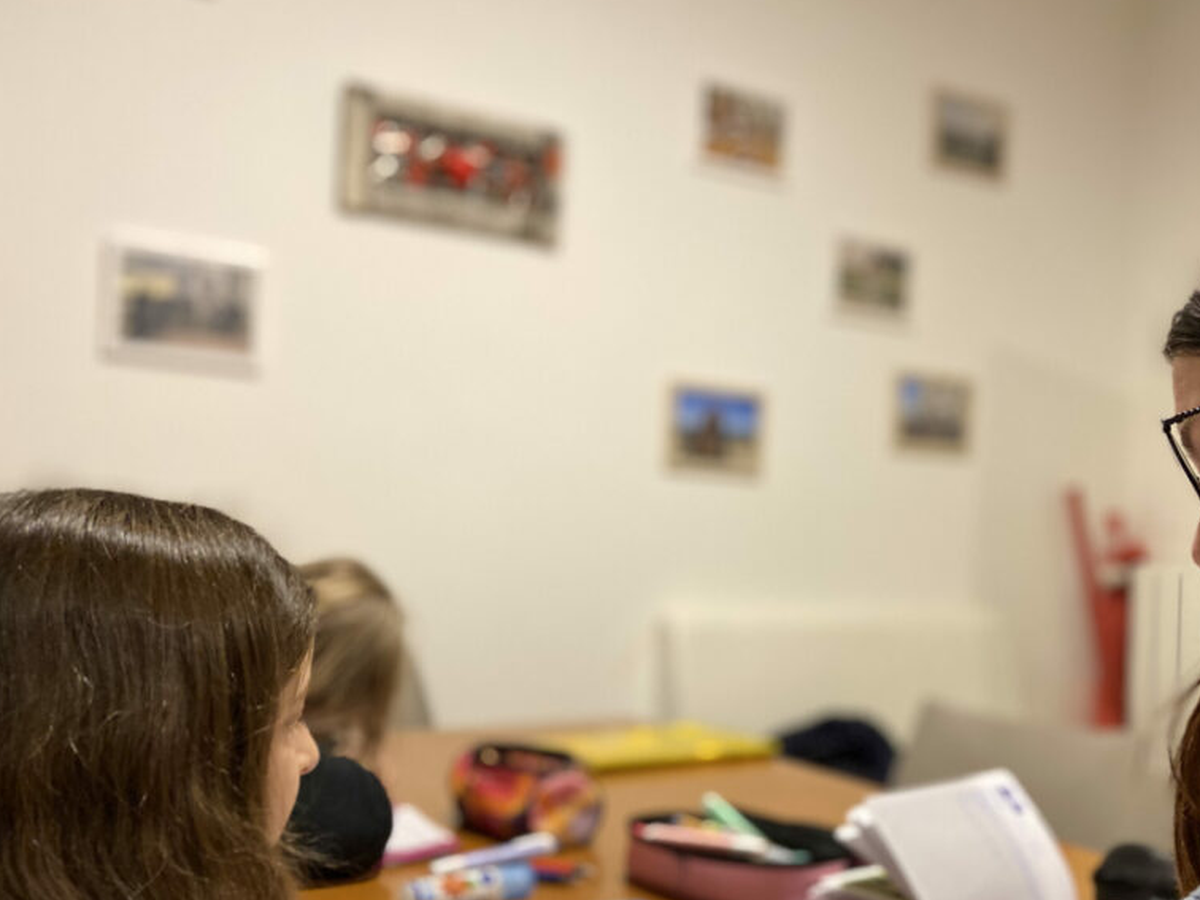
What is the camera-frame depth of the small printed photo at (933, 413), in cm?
368.6
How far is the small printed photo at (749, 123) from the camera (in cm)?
326.4
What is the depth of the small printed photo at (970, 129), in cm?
369.5
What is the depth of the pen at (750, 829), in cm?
146.3
